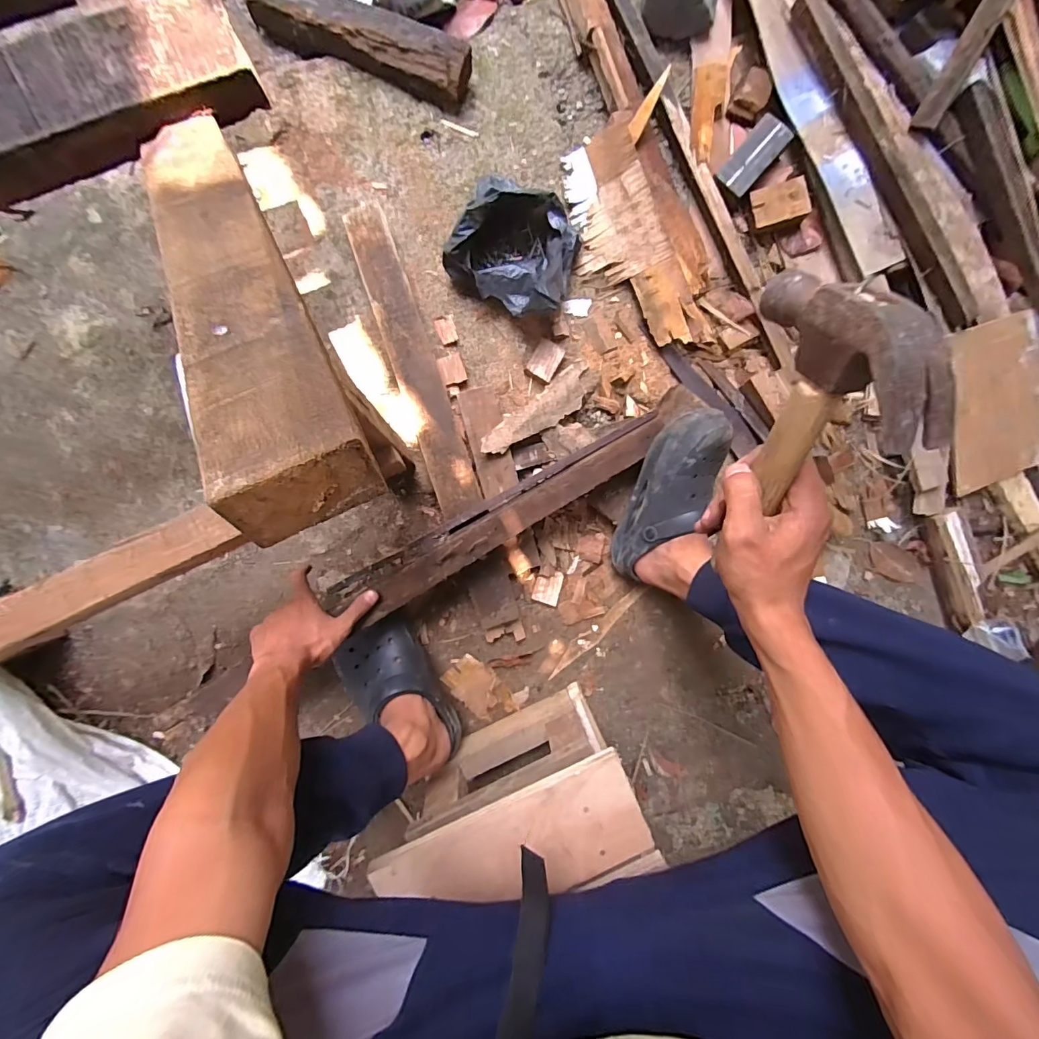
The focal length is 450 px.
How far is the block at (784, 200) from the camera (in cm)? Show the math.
Opposite edges: (751, 215), (810, 196)
True span: about 9.8 cm
Span in pixels = sqrt((810 - 751)^2 + (215 - 196)^2) = 62 px
Distance = focal length * true span / span in pixels = 450 * 9.8 / 62 = 71.1 cm
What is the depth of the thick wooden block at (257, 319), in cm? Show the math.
Opposite edges: (147, 143), (320, 523)
True span: about 23.2 cm
Span in pixels = sqrt((320 - 147)^2 + (523 - 143)^2) = 418 px
Distance = focal length * true span / span in pixels = 450 * 23.2 / 418 = 25.0 cm
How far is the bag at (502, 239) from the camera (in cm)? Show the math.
Opposite edges: (544, 190), (512, 317)
True span: about 18.5 cm
Span in pixels = sqrt((544 - 512)^2 + (317 - 190)^2) = 131 px
Distance = focal length * true span / span in pixels = 450 * 18.5 / 131 = 63.5 cm
